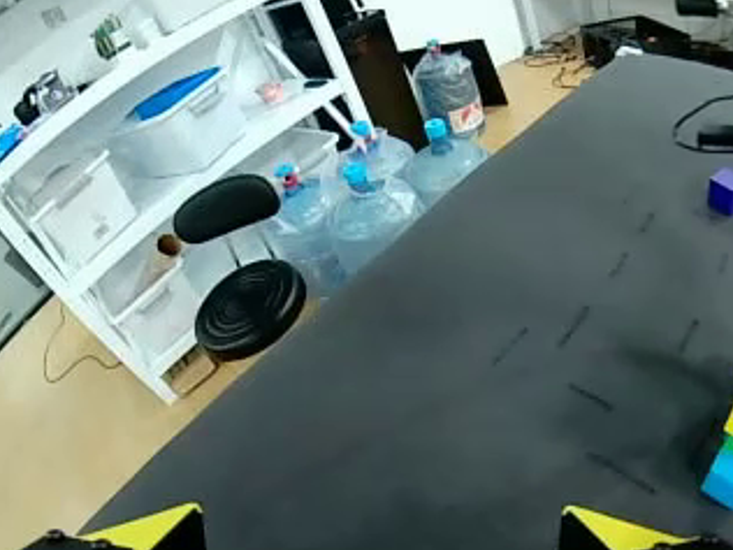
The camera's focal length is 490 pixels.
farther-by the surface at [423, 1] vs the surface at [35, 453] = 0.5 m.
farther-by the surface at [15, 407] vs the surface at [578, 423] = 1.7 m.
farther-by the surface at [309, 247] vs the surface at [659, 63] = 0.8 m.
